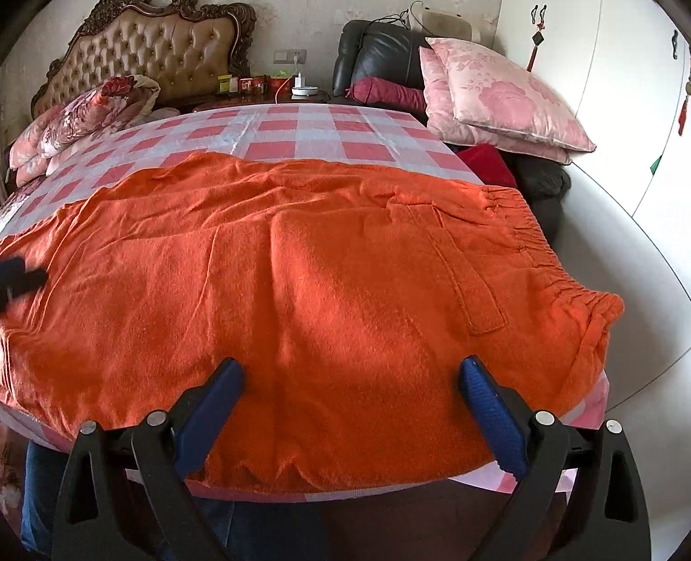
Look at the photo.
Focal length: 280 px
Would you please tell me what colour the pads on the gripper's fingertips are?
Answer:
The pads on the gripper's fingertips are blue.
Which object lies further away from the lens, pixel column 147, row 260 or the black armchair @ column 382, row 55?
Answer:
The black armchair @ column 382, row 55.
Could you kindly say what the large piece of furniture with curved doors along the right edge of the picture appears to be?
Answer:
It appears to be a white wardrobe or cabinet.
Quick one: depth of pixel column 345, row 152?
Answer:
29.6 centimetres.
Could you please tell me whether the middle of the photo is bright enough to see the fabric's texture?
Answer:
Yes, the middle of the photo is well lit and the fabric's texture is clearly visible.
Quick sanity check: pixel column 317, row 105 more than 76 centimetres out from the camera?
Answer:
No.
